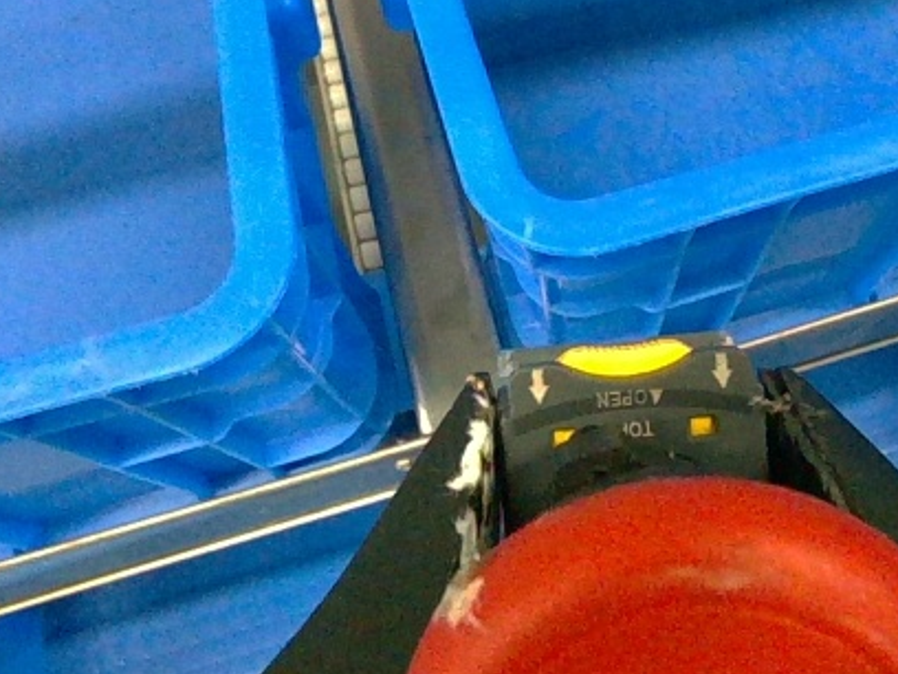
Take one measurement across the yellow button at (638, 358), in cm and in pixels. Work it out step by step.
True span ~ 1.3 cm
Opposite edges: (562, 365), (687, 354)
Span in pixels = sqrt((687 - 562)**2 + (365 - 354)**2) = 125 px
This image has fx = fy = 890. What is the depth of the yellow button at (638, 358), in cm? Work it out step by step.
Distance = focal length * true span / span in pixels = 890 * 1.3 / 125 = 9.3 cm
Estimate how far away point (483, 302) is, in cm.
35.5
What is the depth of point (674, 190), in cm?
21.5
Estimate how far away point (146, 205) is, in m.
0.401
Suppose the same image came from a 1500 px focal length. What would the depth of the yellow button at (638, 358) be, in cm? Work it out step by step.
Distance = focal length * true span / span in pixels = 1500 * 1.3 / 125 = 15.6 cm
